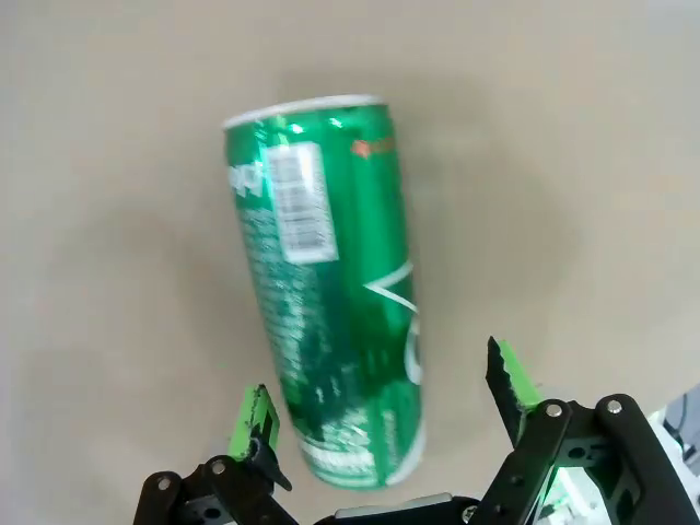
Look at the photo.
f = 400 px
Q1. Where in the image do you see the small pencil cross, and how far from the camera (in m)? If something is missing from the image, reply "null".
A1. null

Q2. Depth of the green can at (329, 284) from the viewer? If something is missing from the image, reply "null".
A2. 0.109 metres

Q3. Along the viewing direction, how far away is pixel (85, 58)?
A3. 0.116 metres

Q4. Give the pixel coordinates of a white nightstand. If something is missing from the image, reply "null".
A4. null

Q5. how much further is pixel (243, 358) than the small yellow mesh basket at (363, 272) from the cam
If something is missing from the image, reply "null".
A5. null

